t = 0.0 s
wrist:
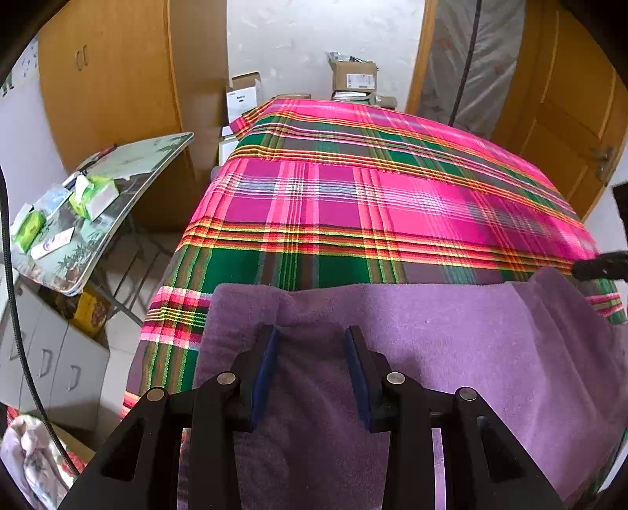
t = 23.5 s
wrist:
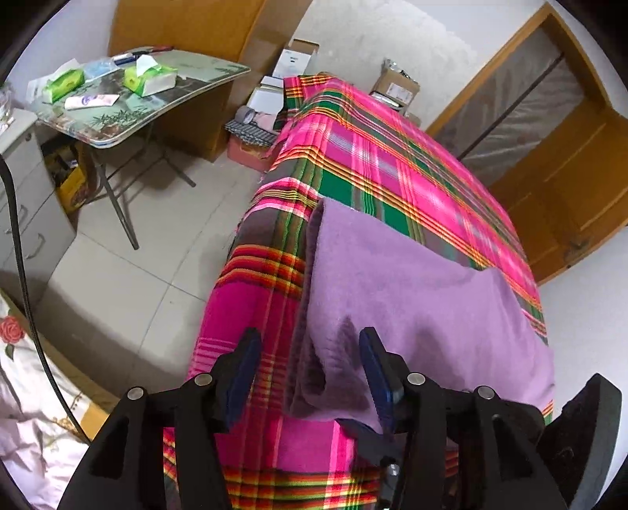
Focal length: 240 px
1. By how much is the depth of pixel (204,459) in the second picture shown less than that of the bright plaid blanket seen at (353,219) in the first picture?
0.150 metres
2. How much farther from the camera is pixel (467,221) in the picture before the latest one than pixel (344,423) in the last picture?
0.082 metres
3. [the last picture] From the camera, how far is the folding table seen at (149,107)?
0.327 metres
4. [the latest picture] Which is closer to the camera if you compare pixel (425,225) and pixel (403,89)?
pixel (425,225)
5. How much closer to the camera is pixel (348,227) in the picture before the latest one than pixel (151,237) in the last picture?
0.563 metres
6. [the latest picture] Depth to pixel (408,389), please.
0.071 metres
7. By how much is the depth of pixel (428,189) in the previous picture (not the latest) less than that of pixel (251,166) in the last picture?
0.844 metres
